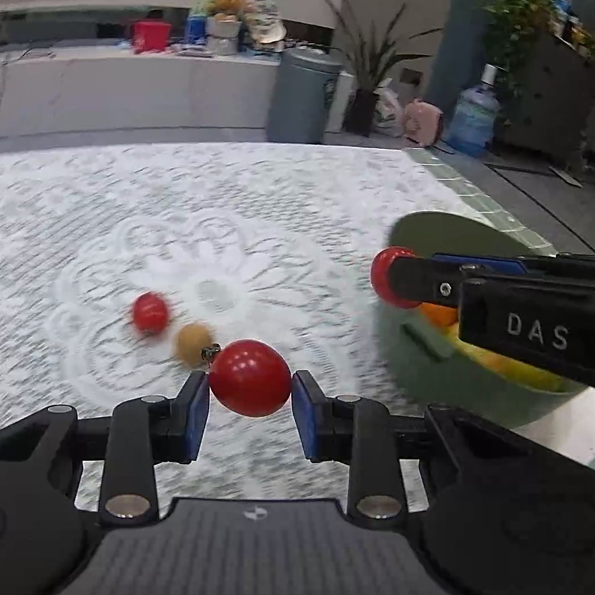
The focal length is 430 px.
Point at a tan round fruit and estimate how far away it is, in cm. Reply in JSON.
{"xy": [193, 337], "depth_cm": 27.0}
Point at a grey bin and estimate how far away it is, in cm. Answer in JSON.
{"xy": [308, 73], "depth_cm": 151.1}
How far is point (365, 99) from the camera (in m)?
1.980
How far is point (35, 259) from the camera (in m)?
0.328
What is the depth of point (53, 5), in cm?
135.2
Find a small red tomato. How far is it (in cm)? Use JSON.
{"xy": [247, 377], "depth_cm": 14.5}
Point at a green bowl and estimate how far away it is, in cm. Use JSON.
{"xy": [483, 392], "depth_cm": 21.7}
